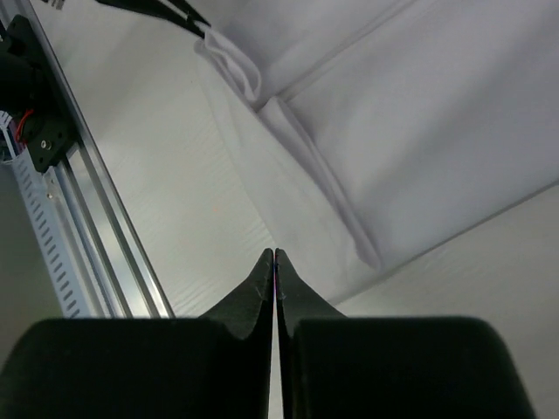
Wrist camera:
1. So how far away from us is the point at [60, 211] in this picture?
Approx. 14.1 inches.
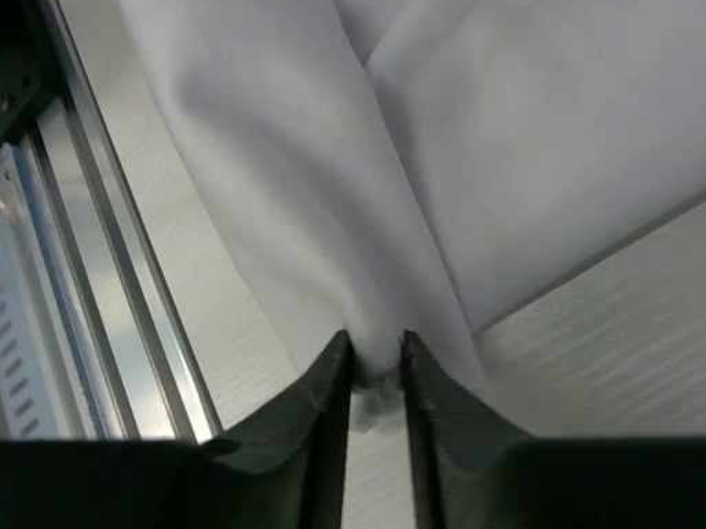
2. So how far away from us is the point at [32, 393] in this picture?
Approx. 10.7 inches.
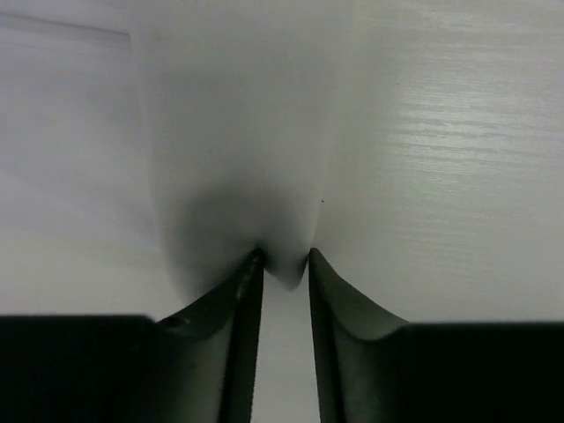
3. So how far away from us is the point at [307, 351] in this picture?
Approx. 7.1 inches.
